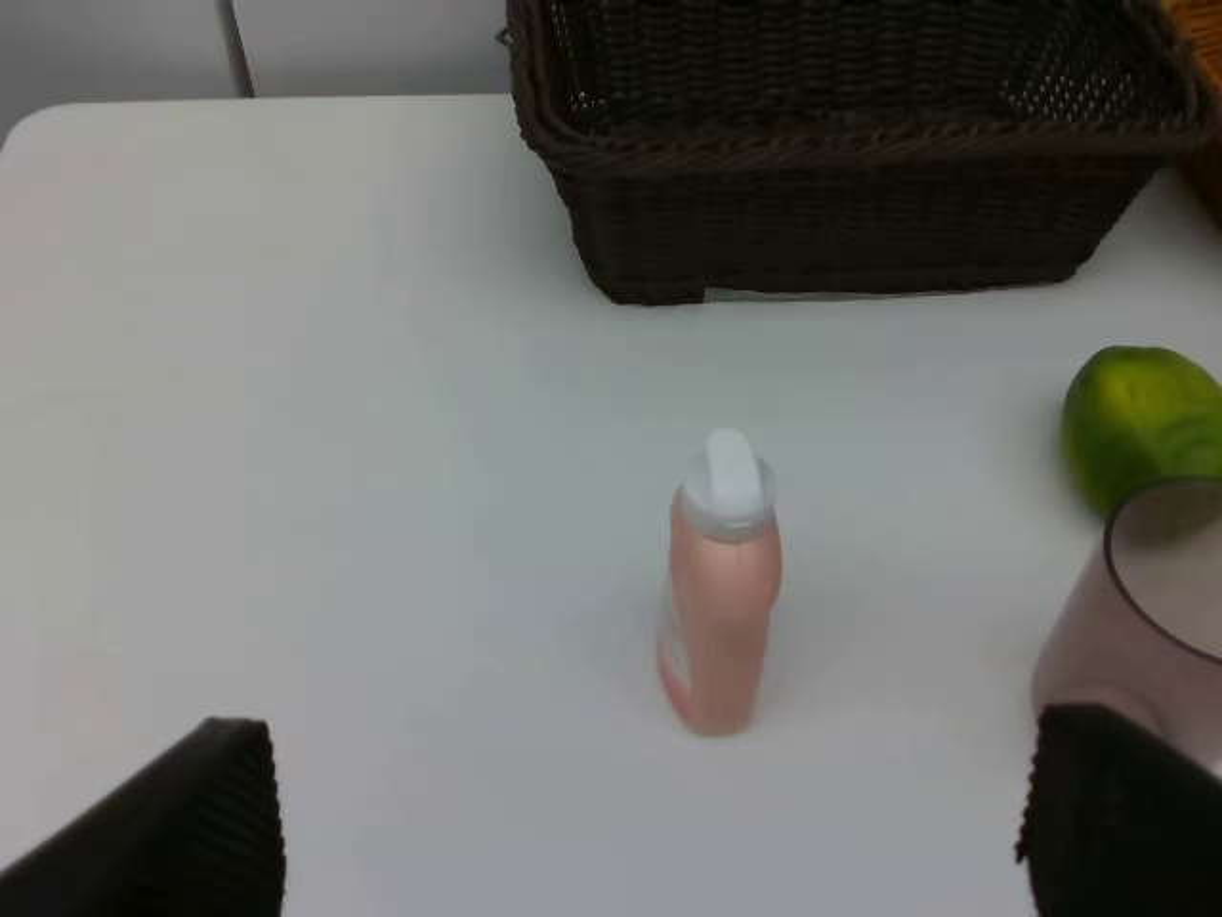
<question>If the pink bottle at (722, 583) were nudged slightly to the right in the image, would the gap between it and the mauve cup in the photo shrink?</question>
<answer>yes</answer>
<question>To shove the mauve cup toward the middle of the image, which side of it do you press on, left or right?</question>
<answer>right</answer>
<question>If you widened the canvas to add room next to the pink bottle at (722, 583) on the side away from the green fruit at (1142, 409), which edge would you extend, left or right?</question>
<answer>left</answer>
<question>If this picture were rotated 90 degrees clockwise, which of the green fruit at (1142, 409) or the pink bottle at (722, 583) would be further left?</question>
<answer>the pink bottle</answer>
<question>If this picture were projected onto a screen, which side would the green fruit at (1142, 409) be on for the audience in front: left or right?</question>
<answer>right</answer>
